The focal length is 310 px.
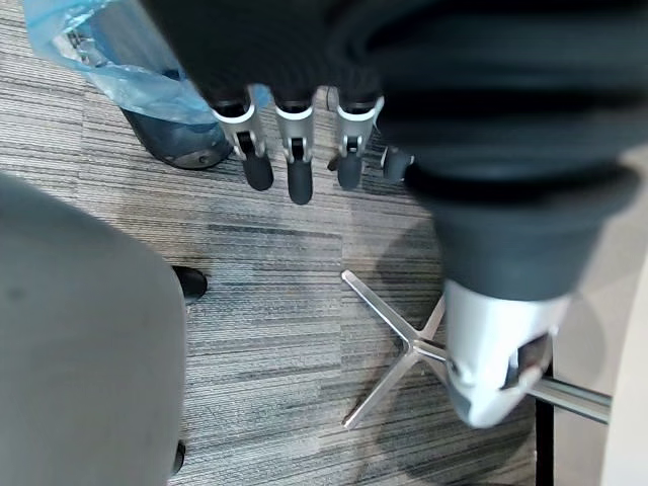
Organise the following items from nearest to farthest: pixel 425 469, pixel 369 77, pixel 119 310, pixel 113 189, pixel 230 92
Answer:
pixel 369 77, pixel 230 92, pixel 119 310, pixel 113 189, pixel 425 469

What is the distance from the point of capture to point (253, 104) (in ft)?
0.372

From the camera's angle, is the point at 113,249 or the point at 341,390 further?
the point at 341,390

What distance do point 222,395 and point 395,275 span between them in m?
0.427

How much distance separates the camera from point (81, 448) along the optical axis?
10.6 centimetres

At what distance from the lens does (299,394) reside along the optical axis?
0.602 meters

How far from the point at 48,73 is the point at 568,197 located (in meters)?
0.695

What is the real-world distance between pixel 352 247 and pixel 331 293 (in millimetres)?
110

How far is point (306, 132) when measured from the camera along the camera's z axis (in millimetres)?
133

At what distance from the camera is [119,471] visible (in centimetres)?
12.1

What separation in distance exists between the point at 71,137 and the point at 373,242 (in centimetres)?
56.5

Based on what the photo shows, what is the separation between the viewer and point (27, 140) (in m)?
0.456

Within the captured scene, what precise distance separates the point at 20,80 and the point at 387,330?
77.7 centimetres

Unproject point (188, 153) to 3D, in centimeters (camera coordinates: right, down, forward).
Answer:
(-22.7, -15.3, 48.3)

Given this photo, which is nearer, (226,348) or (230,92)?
(230,92)

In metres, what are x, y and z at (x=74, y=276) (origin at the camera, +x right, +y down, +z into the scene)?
(-0.101, 0.010, 0.119)

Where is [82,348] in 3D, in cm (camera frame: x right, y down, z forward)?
(-9.4, 3.7, 11.4)

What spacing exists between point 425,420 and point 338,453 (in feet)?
0.721

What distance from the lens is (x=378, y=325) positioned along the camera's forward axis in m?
0.681

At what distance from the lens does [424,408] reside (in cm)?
71.0

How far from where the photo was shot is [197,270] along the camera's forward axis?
0.536 metres

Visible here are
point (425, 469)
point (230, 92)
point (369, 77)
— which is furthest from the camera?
point (425, 469)
